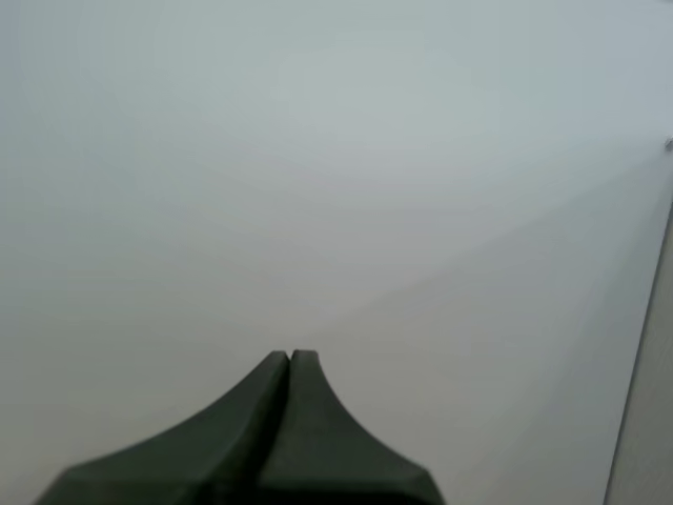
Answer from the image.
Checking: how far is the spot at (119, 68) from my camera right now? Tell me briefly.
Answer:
Estimated at 0.411 m.
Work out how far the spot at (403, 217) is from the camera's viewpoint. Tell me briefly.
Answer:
Approximately 0.452 m.
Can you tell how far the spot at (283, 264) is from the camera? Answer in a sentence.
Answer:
It's 0.438 m away.
